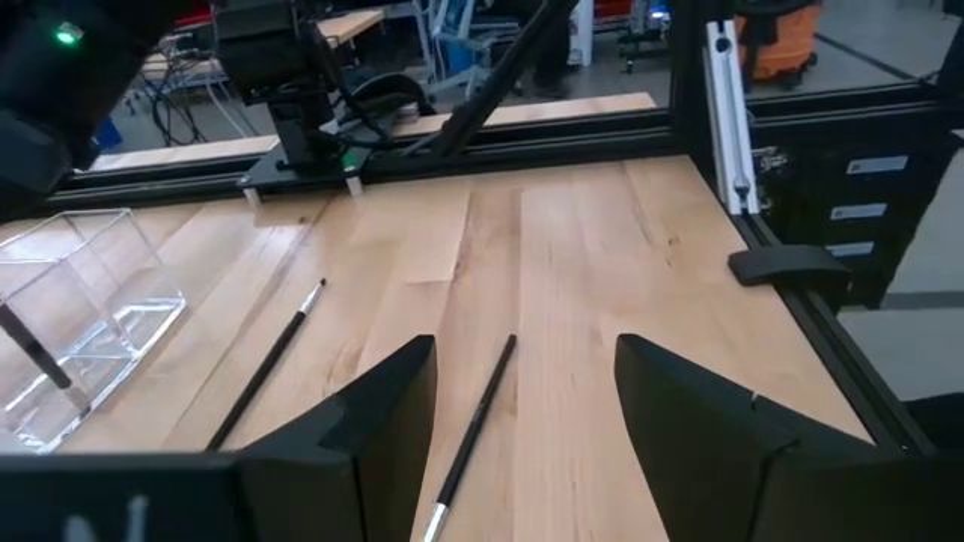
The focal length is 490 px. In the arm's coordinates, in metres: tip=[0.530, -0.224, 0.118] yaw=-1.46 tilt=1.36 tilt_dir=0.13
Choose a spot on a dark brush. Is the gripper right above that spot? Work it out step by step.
Dark brush: pixel (475, 422)
Where the gripper would land: below the image
Gap right in the image ≈ -0.025 m
Gap up in the image ≈ 0.078 m
Image right, in the arm's axes = (cos(yaw), sin(yaw)) = (cos(-1.46), sin(-1.46)) = (0.111, -0.994)
Image up, in the arm's axes = (-sin(yaw), cos(yaw)) = (0.994, 0.111)
Move = gap right * image right + gap up * image up = -0.025 * (0.111, -0.994) + 0.078 * (0.994, 0.111) = (0.075, 0.034) m
New position = tip + move = (0.530, -0.224) + (0.075, 0.034) = (0.605, -0.190) m
Distance to move = sqrt(0.075^2 + 0.034^2) = 0.082 m
Lined up (within 0.02 m)? 0.082 >= 0.02, so no
